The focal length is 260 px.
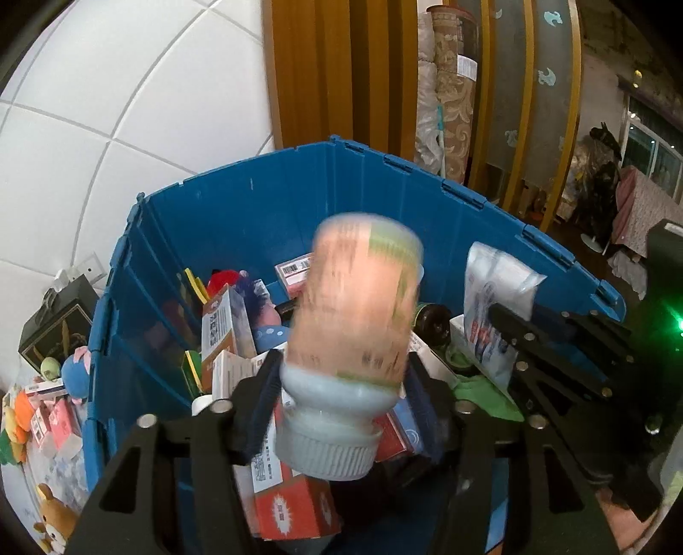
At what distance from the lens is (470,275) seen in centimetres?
18.0

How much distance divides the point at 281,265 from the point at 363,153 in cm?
29.9

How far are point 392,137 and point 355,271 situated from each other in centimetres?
83.5

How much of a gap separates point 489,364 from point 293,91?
691mm

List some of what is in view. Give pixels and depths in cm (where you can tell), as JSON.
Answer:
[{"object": "red box", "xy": [295, 508], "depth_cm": 10.2}, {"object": "orange-labelled pill bottle", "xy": [359, 308], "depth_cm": 8.7}, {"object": "black box", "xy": [51, 325]}, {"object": "blue bin", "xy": [239, 214], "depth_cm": 47.6}]

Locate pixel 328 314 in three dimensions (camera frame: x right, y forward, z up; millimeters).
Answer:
(-4, 88, -8)

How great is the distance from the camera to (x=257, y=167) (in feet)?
1.444

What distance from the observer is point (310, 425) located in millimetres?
83

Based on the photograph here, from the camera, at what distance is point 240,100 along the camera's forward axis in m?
0.536

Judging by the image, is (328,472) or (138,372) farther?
(138,372)

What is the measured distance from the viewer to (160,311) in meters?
0.265

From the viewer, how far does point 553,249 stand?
7.39 inches

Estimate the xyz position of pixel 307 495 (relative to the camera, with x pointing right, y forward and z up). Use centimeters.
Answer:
(-1.7, 10.6, -10.9)

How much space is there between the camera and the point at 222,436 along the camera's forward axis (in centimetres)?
6.2

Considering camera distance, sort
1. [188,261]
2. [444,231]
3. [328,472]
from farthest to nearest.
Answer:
[188,261] → [444,231] → [328,472]

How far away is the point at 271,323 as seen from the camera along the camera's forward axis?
0.441 metres

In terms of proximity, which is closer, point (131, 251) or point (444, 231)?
point (131, 251)

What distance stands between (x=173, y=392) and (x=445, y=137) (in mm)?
1097
